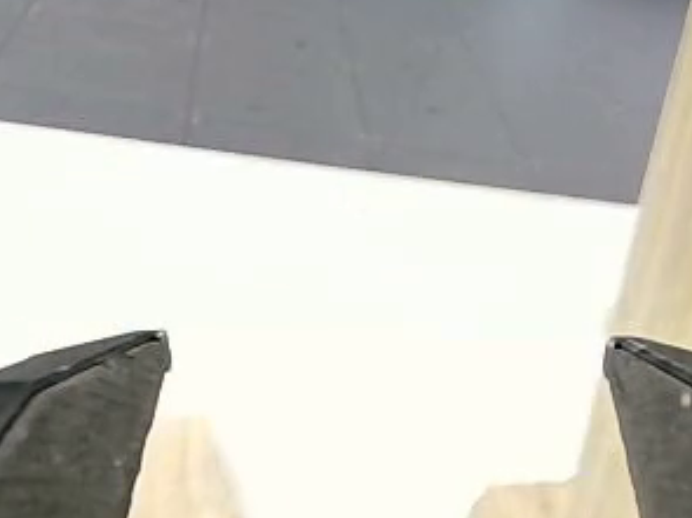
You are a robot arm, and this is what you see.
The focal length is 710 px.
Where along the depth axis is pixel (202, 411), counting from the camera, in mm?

290 millimetres.

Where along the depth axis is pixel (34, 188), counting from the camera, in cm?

38.6 centimetres.

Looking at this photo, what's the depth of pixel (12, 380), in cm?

7.7 centimetres.

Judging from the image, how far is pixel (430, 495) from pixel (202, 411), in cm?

9.8 centimetres.

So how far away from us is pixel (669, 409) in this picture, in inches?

3.1 inches.

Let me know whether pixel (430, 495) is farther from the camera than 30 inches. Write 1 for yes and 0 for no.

0

